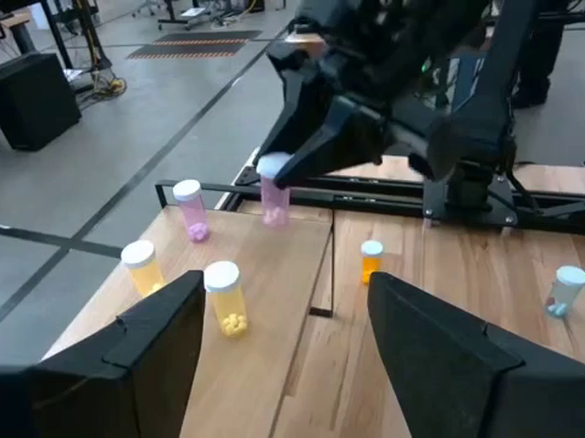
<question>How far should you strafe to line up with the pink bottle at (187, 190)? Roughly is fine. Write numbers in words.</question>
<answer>Left: eight centimetres.</answer>
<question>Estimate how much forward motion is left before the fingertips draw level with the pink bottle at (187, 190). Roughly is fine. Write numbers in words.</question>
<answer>Twenty-seven centimetres.</answer>
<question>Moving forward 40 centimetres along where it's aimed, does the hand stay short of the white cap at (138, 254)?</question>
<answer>No.</answer>
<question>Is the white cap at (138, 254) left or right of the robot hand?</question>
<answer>Left.</answer>
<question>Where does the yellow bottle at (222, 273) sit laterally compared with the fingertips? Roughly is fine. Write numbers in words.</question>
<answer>Left: four centimetres.</answer>
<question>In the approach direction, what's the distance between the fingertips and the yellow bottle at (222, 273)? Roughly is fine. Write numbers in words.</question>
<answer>Fifteen centimetres.</answer>
